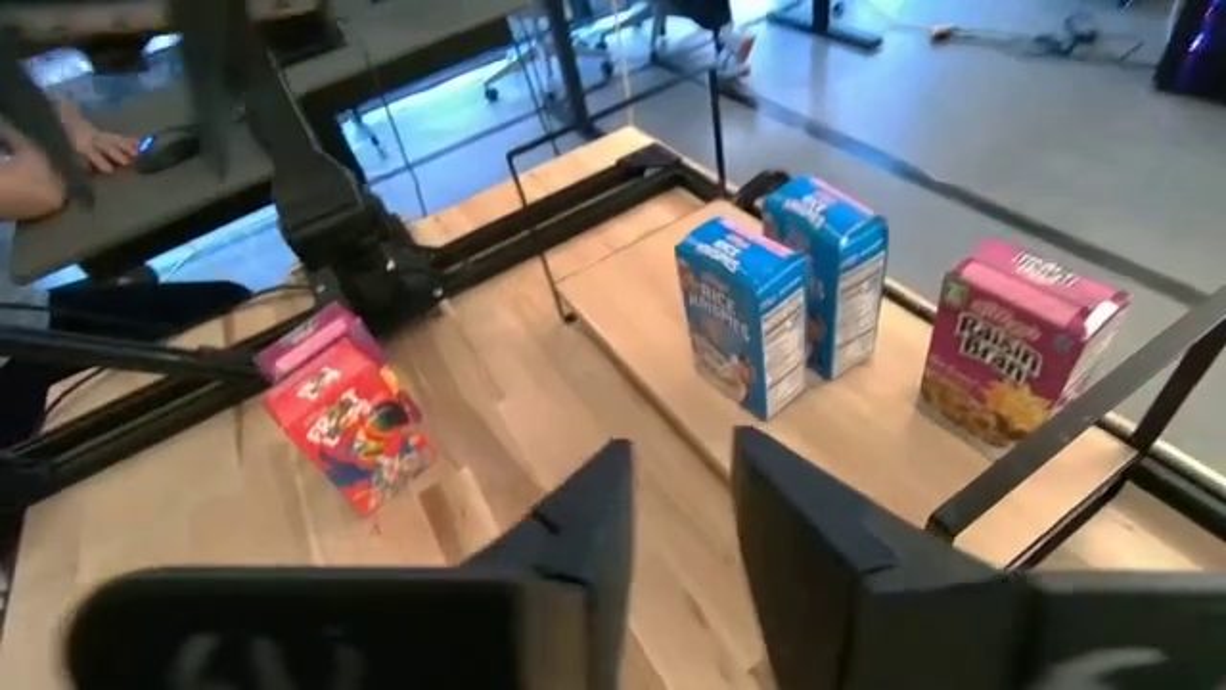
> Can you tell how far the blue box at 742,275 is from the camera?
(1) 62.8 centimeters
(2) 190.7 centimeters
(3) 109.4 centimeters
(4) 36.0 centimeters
(4) 36.0 centimeters
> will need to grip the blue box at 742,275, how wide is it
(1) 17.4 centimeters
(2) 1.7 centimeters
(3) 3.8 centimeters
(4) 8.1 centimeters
(4) 8.1 centimeters
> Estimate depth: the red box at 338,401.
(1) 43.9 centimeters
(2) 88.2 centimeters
(1) 43.9 centimeters
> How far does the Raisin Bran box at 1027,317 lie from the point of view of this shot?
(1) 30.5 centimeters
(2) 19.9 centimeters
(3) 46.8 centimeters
(1) 30.5 centimeters
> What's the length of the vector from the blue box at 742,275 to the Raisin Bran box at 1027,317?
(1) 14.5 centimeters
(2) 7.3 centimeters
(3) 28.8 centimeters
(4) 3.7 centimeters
(1) 14.5 centimeters
